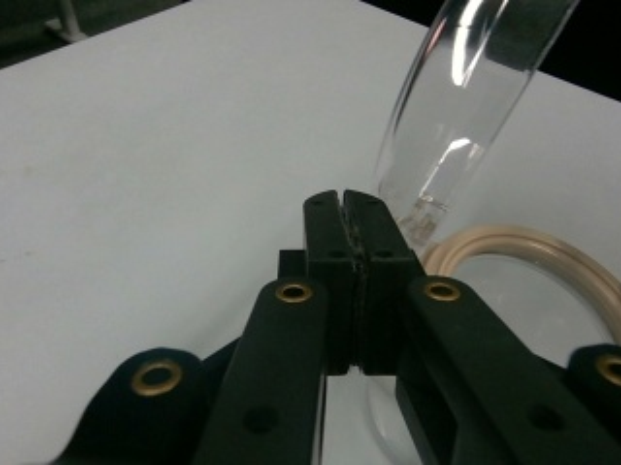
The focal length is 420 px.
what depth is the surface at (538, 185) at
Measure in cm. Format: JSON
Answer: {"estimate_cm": 32.9}
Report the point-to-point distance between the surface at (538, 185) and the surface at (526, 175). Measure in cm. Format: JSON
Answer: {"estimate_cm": 1.2}
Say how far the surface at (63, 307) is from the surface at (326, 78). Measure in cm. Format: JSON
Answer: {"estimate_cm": 29.4}
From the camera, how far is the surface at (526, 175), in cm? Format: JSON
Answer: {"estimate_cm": 33.6}
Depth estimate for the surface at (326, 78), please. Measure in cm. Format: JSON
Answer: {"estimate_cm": 39.7}
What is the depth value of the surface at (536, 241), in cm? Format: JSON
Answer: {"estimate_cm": 16.1}
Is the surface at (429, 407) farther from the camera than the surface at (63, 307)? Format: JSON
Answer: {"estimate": false}
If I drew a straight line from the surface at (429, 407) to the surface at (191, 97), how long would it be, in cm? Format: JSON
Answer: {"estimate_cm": 33.5}
